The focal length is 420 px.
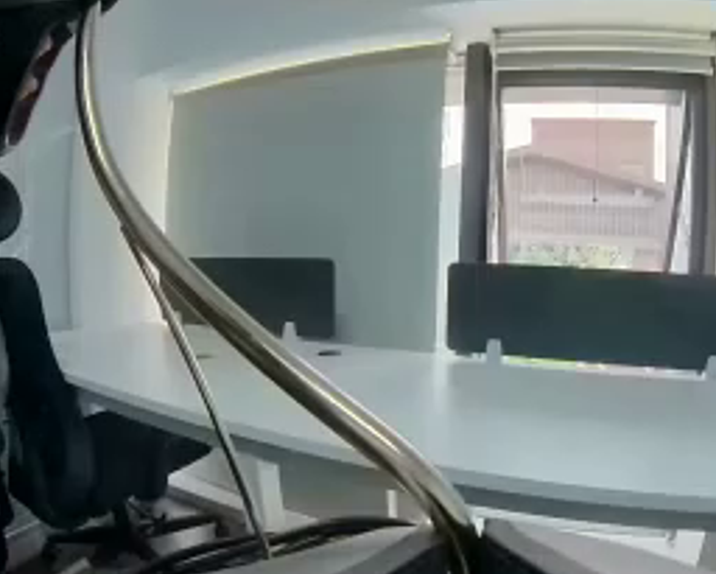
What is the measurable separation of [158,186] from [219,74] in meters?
0.515

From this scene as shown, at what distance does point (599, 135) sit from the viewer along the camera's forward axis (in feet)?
3.860

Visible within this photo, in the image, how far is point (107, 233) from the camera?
1643 millimetres

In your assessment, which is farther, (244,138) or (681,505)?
(244,138)

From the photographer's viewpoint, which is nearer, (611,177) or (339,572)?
(339,572)

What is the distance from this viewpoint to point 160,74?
64.07 inches

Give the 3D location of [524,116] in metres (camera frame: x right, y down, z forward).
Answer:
(0.525, -0.582, 1.287)

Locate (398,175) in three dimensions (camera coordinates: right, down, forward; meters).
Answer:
(0.117, -0.349, 1.310)

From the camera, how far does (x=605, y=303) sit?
0.861 metres

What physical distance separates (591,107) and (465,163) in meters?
0.462

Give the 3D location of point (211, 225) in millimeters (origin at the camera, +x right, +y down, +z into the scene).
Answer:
(-574, -238, 1693)

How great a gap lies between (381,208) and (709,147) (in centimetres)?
104.4

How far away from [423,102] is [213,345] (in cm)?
94.6

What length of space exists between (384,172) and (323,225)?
0.274 metres

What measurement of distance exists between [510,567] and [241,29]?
1.718m

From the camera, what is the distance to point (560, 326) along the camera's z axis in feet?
3.012

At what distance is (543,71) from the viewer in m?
1.201

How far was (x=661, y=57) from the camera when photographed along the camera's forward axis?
95.7cm

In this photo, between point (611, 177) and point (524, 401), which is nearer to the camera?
point (524, 401)

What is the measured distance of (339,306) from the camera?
4.685ft

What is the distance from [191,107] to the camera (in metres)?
1.742

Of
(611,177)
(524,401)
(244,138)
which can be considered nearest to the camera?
(524,401)

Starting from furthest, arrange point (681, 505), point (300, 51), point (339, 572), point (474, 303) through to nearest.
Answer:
point (300, 51)
point (474, 303)
point (681, 505)
point (339, 572)
